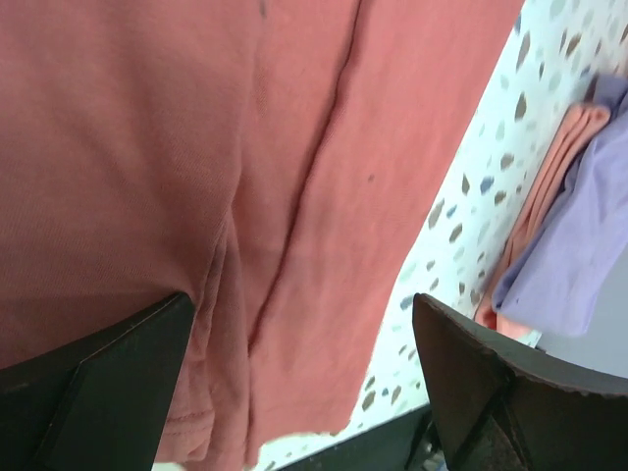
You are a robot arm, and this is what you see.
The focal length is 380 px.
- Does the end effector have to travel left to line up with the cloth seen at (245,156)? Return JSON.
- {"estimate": true}
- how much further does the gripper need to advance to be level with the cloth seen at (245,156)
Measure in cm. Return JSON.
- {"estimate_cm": 3.6}
